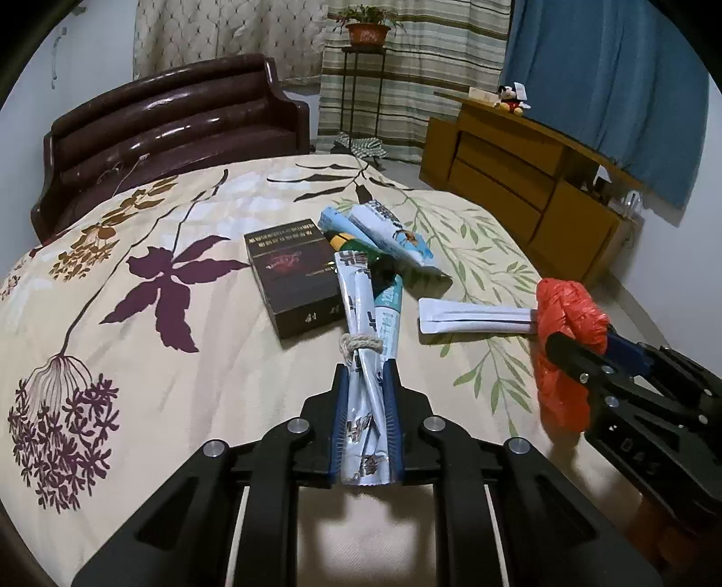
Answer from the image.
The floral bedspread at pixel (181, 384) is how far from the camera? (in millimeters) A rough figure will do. 127 mm
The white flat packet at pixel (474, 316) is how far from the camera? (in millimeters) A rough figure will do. 168 mm
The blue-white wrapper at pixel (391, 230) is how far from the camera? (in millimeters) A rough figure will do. 196 mm
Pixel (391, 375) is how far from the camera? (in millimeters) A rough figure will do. 105 mm
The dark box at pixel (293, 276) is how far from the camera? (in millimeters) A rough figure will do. 162 mm
